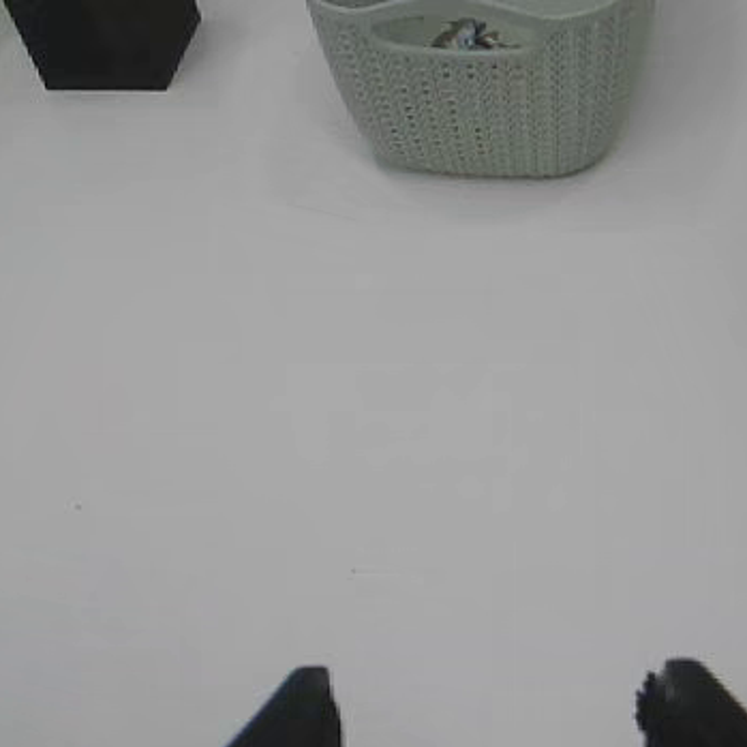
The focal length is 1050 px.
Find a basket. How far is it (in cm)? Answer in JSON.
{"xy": [482, 84], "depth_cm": 45.6}
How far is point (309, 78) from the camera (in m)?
0.574
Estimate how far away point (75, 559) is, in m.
0.403
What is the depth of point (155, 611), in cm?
38.7
